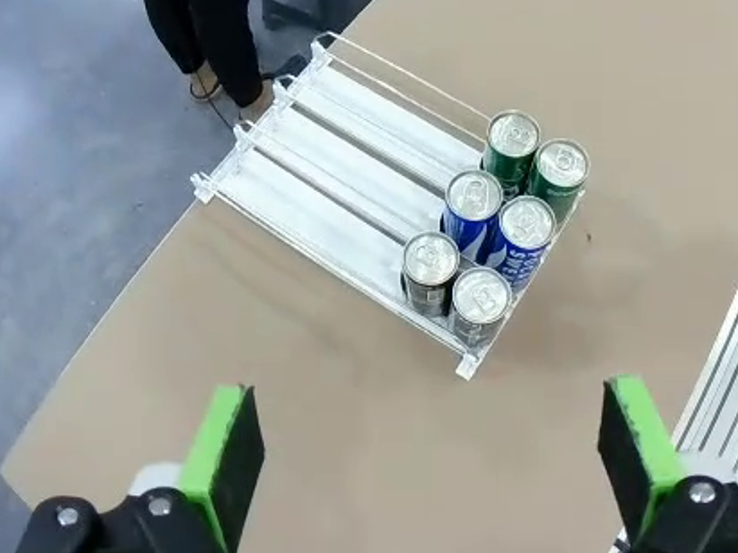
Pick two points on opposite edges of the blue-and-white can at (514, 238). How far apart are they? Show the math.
True size ~ 4.7 cm
Opposite edges: (498, 230), (544, 253)
Apparent size = sqrt((544 - 498)**2 + (253 - 230)**2) = 51 px
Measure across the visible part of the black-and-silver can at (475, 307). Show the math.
True size ~ 4.7 cm
Opposite edges: (453, 304), (506, 311)
Apparent size = sqrt((506 - 453)**2 + (311 - 304)**2) = 53 px
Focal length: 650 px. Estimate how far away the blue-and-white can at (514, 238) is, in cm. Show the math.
Depth = focal length * true size / apparent size = 650 * 4.7 / 51 = 59.9 cm
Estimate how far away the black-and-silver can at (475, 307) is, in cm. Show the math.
Depth = focal length * true size / apparent size = 650 * 4.7 / 53 = 57.6 cm
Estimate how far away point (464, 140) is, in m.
0.771
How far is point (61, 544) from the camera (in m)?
0.078
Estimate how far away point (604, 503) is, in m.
0.596
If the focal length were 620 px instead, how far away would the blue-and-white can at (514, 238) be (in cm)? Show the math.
Depth = focal length * true size / apparent size = 620 * 4.7 / 51 = 57.1 cm
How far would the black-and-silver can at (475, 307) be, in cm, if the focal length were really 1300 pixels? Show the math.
Depth = focal length * true size / apparent size = 1300 * 4.7 / 53 = 115.3 cm
